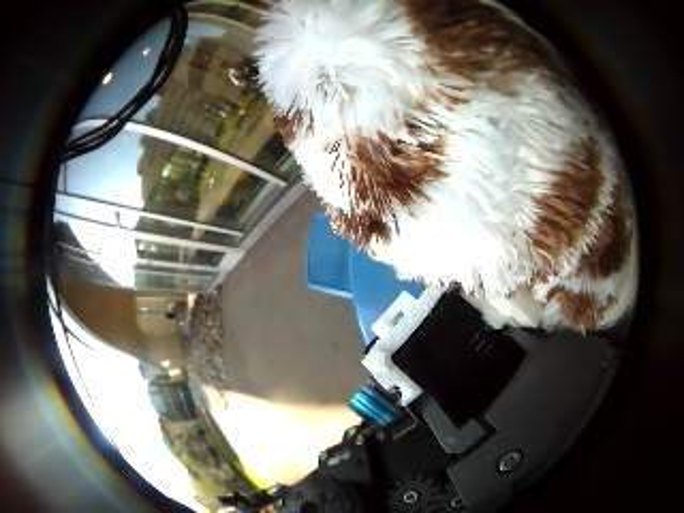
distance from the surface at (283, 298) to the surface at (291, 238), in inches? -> 27.4 inches.
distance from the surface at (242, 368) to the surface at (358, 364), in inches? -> 103.1 inches.
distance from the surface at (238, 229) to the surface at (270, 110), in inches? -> 63.8 inches.
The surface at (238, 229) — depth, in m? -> 2.059 meters.
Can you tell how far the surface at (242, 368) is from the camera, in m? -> 2.321 meters.
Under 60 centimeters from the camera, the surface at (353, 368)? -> No.
